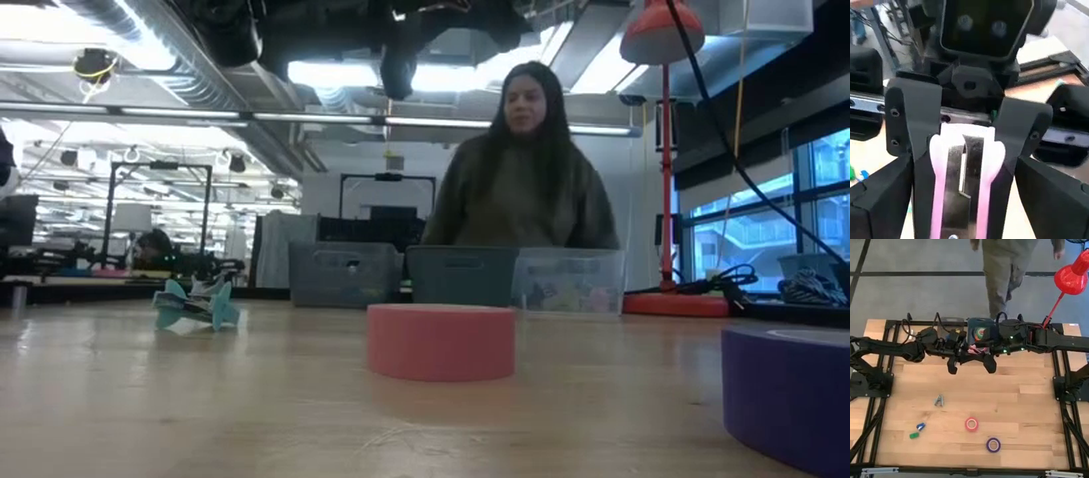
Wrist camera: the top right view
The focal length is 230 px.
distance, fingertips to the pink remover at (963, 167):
2.0 centimeters
